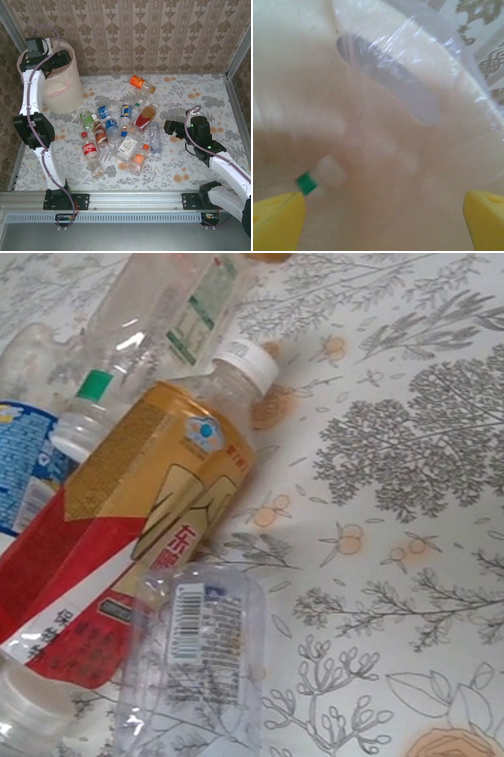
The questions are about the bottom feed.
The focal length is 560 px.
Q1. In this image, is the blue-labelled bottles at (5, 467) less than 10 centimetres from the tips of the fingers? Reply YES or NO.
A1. NO

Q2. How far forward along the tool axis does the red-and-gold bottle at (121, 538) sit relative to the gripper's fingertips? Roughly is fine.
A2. 14 centimetres

